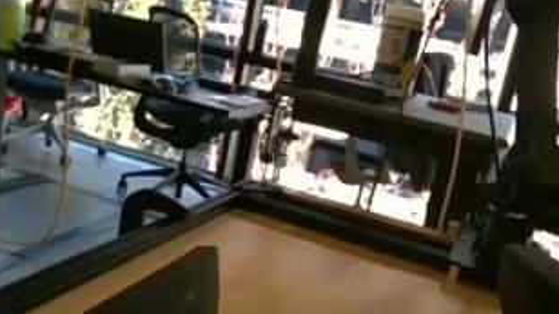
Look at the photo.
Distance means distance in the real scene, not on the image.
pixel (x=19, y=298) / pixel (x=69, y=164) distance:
302.1 centimeters
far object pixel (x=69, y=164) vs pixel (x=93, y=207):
pixel (x=69, y=164)
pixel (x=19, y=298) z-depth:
47.5 centimeters
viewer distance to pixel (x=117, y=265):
58.6 centimeters
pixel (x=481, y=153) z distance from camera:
104.2 centimeters
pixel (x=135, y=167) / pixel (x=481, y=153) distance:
270.1 centimeters
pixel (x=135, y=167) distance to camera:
345.9 centimeters
